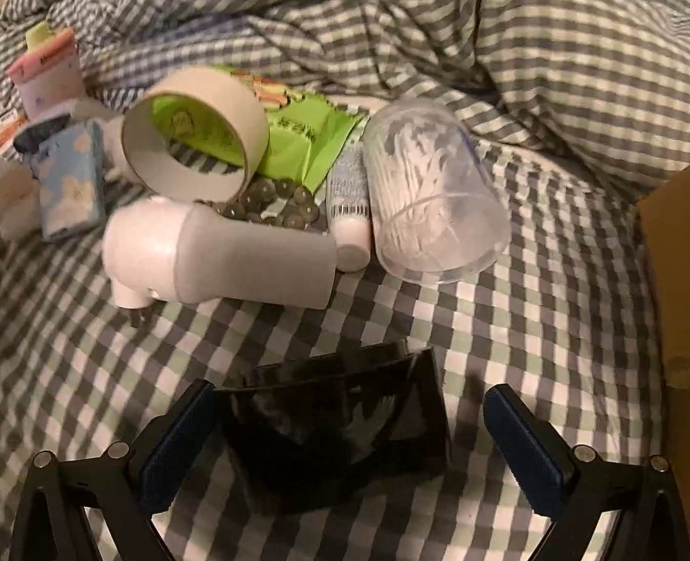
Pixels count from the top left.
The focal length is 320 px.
Looking at this photo, is point (350, 133) or point (539, 364) farther from where the picture was taken?
Point (350, 133)
Out of point (237, 76) and point (408, 64), which is closer in?
Point (237, 76)
Which one is deeper in the image, point (553, 223) or point (312, 535)?
Point (553, 223)
